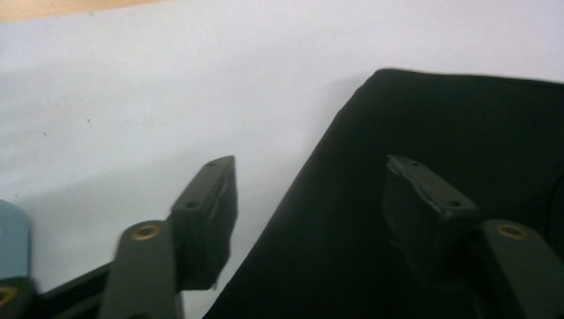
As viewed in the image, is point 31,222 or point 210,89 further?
point 210,89

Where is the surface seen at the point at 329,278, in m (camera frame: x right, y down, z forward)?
(0.016, 0.041, 0.100)

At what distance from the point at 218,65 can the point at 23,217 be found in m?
0.111

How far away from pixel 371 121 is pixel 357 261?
7.2cm

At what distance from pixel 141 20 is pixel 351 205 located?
162 mm

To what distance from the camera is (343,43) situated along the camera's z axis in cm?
17.3

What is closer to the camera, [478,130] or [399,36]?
[478,130]

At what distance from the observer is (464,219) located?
64 millimetres

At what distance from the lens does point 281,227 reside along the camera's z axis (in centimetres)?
10.8

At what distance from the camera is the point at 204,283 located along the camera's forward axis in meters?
0.069

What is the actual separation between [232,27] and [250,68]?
3.4 cm

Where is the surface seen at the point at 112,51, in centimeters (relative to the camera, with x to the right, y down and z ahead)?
(-9.6, -6.1, 16.1)

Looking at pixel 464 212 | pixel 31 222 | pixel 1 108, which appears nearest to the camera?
pixel 464 212

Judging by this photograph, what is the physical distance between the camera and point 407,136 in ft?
0.468

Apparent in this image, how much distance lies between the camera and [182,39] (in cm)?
16.8

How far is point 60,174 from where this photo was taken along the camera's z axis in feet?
0.426

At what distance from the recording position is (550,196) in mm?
127

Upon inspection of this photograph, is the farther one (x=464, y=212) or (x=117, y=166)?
(x=117, y=166)

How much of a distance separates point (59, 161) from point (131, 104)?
42 millimetres

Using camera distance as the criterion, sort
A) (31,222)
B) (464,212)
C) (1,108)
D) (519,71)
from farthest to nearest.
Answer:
(519,71), (1,108), (31,222), (464,212)

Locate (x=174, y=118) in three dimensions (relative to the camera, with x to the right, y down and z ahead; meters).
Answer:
(-0.054, -0.021, 0.145)

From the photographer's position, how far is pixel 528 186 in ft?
0.425
